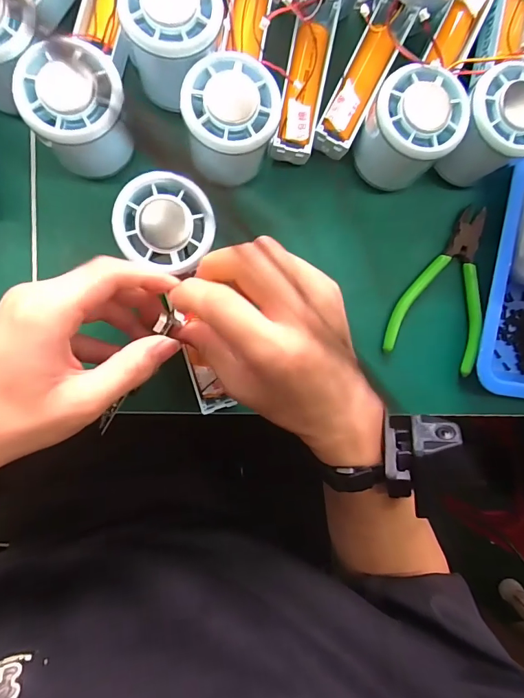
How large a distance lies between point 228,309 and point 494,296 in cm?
21.4

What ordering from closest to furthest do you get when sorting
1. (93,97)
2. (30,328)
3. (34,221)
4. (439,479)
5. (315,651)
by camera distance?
(30,328), (93,97), (315,651), (34,221), (439,479)

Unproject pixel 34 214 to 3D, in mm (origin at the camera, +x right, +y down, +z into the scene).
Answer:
(-160, -94, 290)

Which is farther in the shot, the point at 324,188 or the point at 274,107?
the point at 324,188

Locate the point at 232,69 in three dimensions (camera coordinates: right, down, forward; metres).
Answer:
(-0.017, -0.163, 0.239)

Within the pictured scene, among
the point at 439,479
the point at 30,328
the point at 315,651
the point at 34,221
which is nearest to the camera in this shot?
the point at 30,328

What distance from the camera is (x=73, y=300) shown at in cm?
20.2

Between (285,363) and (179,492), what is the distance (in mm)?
254

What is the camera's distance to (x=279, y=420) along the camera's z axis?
0.806ft

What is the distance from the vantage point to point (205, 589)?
306 mm

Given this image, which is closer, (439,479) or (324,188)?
(324,188)

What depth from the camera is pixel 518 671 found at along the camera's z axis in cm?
25.2

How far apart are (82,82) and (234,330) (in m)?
0.169

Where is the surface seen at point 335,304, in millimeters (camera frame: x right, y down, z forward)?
(41, -25, 233)

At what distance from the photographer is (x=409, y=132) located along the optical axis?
0.250 metres

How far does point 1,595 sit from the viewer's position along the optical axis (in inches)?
11.67

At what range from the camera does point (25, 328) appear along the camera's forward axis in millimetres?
192

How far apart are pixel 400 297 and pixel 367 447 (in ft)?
0.400

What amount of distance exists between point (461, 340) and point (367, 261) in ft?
0.328

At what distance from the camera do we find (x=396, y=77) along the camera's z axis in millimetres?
248

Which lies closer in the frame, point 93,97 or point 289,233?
point 93,97

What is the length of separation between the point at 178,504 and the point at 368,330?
24.3cm

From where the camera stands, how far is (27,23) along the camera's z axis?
0.746 feet
